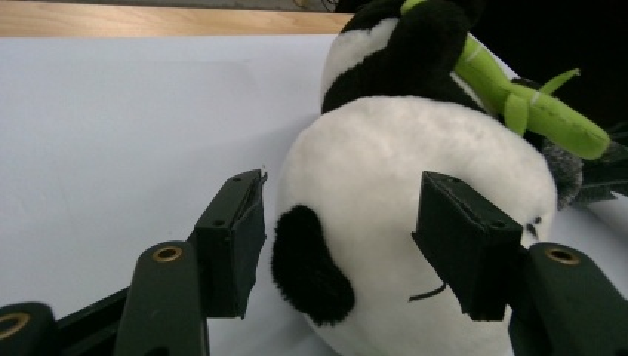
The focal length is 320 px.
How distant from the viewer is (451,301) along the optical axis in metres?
0.123

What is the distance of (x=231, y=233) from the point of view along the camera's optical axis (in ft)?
0.235

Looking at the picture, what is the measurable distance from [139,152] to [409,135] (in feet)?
0.512

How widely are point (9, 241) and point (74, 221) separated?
2.4 centimetres

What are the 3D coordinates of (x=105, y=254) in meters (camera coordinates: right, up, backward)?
(-0.101, -0.037, -0.155)

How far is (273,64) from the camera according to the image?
293mm

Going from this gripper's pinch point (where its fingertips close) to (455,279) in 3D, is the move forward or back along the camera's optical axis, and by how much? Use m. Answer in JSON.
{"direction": "back", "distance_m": 0.033}

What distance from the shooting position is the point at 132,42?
0.796 feet

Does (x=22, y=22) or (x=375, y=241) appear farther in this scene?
(x=22, y=22)

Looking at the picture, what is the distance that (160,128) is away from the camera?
0.208 metres

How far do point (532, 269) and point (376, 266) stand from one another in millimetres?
70

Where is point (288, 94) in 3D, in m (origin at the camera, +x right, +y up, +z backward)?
(-0.022, 0.072, -0.276)

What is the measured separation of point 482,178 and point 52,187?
0.673 ft

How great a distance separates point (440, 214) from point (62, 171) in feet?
0.617

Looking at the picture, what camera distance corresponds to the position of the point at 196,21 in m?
0.321

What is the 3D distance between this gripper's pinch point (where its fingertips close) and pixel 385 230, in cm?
2.7

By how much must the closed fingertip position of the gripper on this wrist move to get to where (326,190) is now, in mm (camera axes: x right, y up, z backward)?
(-4, 2, -20)

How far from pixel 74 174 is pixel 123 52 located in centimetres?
11.0

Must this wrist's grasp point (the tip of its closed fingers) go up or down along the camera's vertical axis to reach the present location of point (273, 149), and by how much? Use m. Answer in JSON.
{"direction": "up", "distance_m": 0.029}

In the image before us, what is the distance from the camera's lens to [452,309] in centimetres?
12.3

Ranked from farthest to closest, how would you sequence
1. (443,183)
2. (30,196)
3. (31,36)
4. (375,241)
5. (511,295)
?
(31,36)
(30,196)
(375,241)
(443,183)
(511,295)

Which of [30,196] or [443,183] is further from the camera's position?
[30,196]

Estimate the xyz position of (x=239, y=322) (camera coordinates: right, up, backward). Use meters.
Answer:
(-0.038, -0.072, -0.160)

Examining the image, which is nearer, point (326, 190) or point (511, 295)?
point (511, 295)

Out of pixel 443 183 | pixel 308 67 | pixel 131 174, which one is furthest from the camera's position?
pixel 308 67

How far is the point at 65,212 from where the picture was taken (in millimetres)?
159

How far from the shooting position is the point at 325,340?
159 mm
